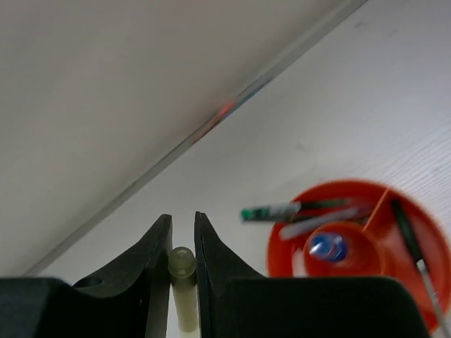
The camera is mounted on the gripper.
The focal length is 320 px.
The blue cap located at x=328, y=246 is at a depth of 0.264 m.
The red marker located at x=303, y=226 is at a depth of 0.304 m.
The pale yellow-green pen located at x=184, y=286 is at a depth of 0.132 m.
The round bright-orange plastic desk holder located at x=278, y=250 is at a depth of 0.318 m.
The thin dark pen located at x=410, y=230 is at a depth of 0.266 m.
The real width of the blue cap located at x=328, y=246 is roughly 0.031 m.
